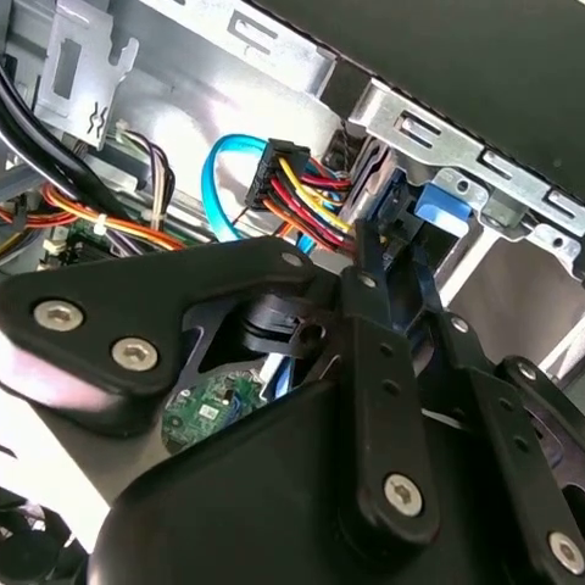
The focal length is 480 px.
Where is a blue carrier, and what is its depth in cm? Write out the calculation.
Pixel: (439, 206)
Edges: (418, 197), (467, 222)
Size in pixels = √((467 − 418)² + (222 − 197)²) = 55 px
True size ≈ 1.6 cm
Depth = focal length × true size ÷ size in pixels = 480 × 1.6 ÷ 55 = 14.0 cm
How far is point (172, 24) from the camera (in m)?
0.264
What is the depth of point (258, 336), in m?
0.107
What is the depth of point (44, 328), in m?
0.066
